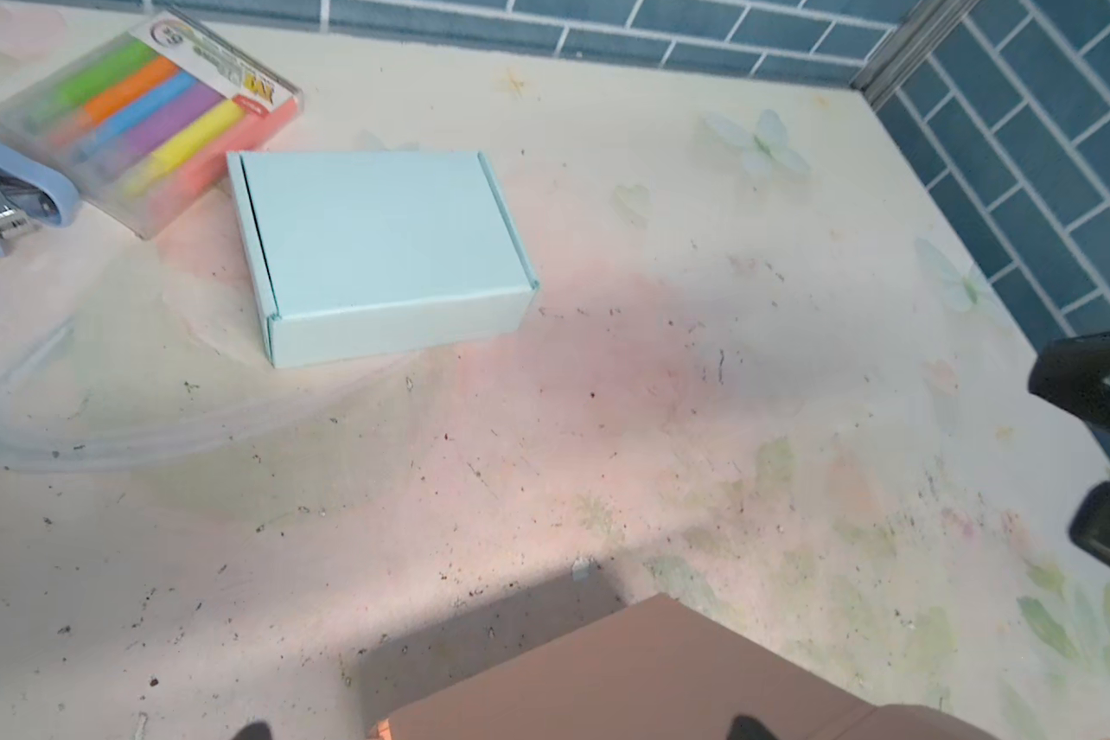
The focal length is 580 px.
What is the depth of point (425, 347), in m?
0.353
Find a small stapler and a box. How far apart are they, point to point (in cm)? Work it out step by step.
Small stapler: at (2, 191), depth ~ 29.3 cm
Box: at (388, 263), depth ~ 31.8 cm
Offset in the image plane ~ 19.1 cm
Depth offset = 31.8 - 29.3 = 2.5 cm
Total distance = sqrt(offset in the image plane**2 + depth offset**2) = sqrt(19.1**2 + 2.5**2) = 19.3 cm
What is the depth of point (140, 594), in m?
0.256
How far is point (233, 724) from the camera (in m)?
0.246
